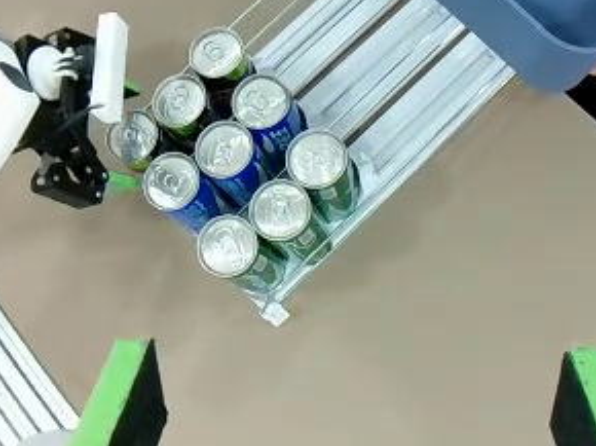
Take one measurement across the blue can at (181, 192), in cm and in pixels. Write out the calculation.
Physical size ≈ 4.7 cm
Edge pixels: (160, 210), (201, 176)
Apparent size = √((201 - 160)² + (210 - 176)²) = 53 px
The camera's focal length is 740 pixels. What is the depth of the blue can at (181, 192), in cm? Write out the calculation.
Depth = focal length · physical size / apparent size = 740 · 4.7 / 53 = 65.6 cm
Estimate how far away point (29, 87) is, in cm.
47.6
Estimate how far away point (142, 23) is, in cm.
83.2
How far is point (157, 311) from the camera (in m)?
0.735
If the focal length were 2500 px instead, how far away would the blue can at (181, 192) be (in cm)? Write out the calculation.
Depth = focal length · physical size / apparent size = 2500 · 4.7 / 53 = 221.7 cm
